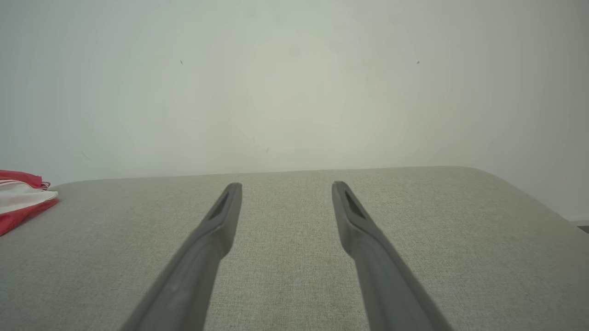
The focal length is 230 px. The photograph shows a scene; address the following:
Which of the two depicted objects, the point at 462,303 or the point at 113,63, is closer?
the point at 462,303

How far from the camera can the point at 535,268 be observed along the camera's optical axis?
22.1 cm

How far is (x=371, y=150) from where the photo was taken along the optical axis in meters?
0.60

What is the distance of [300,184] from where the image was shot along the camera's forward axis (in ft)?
1.35

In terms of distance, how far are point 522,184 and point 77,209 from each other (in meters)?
1.05

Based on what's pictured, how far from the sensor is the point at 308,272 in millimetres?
237

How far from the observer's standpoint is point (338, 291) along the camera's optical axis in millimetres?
216

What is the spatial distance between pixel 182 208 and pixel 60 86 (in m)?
0.62

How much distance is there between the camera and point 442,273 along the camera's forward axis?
0.22 metres

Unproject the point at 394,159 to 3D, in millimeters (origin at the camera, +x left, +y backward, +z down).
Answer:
(-268, -606, -68)

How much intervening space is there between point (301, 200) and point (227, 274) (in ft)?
0.52

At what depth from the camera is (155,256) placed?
27.2 centimetres

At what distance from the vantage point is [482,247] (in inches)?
9.87

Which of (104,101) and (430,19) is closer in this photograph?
(430,19)

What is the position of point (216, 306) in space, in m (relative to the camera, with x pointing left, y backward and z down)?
(0.075, -0.212, 0.117)

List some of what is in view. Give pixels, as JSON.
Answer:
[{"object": "garment", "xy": [18, 207]}]

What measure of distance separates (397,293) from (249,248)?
0.763ft

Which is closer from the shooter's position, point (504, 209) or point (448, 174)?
point (504, 209)
